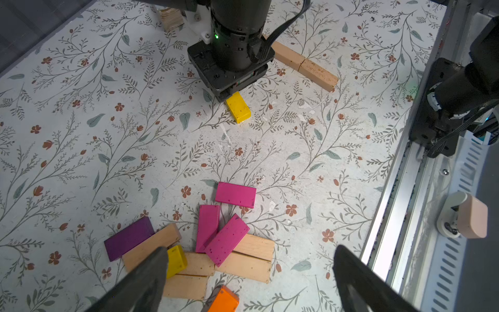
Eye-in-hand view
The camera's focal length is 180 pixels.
In this image, should the gripper shift left or right to narrow the gap between itself and the yellow block @ (237, 107)?
(a) left
(b) right
(a)

The yellow block @ (237, 107) doesn't move. Which way, right or left, does the purple block @ (128, 237) need to travel in the image to reach it?
(a) right
(b) left
(a)

Looking at the picture, is the yellow block @ (237, 107) down or up from the purple block @ (128, 237)? Just say which.
(a) down
(b) up
(b)

